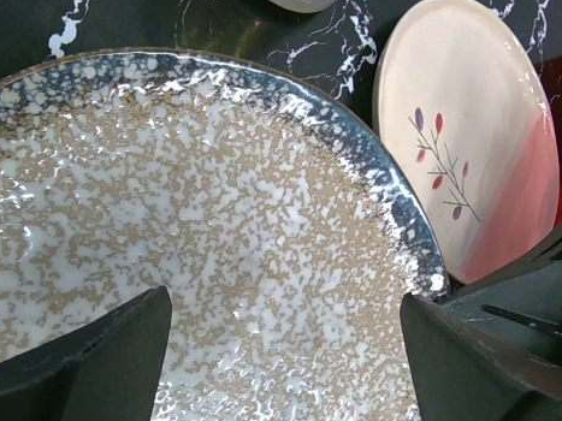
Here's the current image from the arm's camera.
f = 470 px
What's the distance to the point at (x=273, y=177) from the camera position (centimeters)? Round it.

It's 22 centimeters away.

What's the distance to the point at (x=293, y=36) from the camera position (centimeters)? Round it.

It's 27 centimeters away.

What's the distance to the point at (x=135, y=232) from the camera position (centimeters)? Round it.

It's 19 centimeters away.

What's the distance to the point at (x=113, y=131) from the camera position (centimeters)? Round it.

It's 18 centimeters away.

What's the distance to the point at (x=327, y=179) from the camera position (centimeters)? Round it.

It's 24 centimeters away.

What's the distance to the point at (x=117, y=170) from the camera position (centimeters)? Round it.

It's 19 centimeters away.

